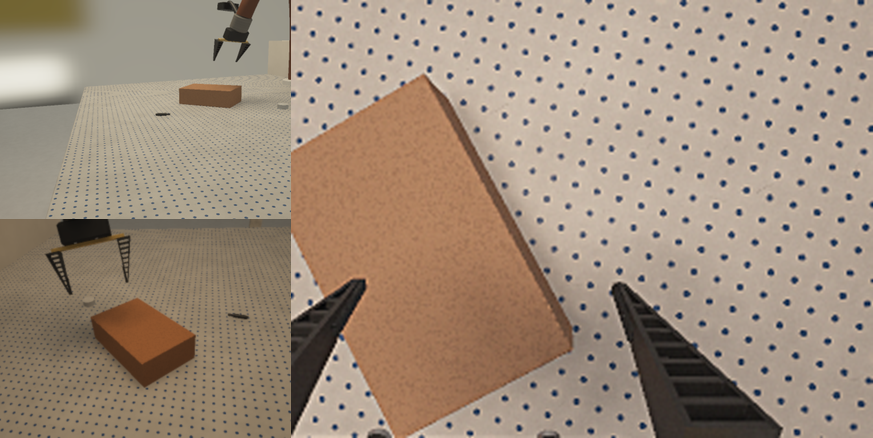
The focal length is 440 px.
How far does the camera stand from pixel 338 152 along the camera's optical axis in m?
0.237

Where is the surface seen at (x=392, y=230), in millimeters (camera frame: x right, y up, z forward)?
(-108, -7, 238)

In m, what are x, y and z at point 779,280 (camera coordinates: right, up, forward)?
(0.122, -0.039, 0.301)

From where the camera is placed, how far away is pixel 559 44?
296 mm

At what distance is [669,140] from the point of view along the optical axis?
29.9 centimetres

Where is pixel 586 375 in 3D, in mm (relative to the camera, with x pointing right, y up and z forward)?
(0, -103, 295)

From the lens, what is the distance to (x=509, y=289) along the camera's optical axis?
0.788 ft

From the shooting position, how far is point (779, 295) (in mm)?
301

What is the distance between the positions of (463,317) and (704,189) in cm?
17.2

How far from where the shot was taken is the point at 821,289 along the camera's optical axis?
0.302 meters

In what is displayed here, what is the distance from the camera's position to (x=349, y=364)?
289mm

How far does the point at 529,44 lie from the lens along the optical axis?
0.969 feet

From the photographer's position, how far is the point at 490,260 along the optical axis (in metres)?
0.240
